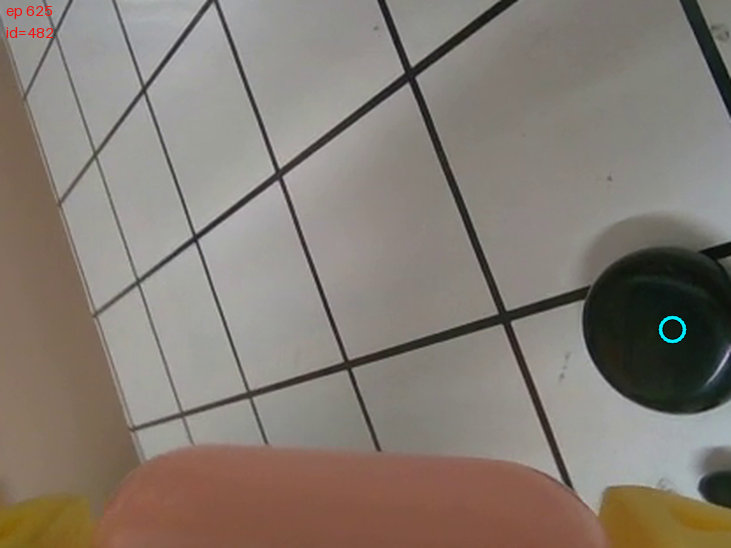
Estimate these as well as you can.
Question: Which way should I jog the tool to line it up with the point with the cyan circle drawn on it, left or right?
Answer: right

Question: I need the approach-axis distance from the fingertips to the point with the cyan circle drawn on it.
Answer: 9.9 centimeters

